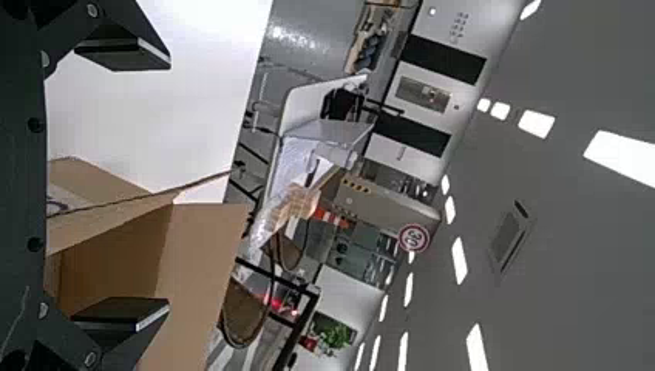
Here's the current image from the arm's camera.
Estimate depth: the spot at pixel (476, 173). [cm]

Approximately 686 centimetres

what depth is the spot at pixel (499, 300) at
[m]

Approximately 3.70 metres

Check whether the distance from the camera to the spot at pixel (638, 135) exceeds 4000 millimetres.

No

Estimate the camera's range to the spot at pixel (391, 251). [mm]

Approximately 12430 millimetres

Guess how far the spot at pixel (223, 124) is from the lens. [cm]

Approximately 51 centimetres

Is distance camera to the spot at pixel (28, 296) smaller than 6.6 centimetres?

No

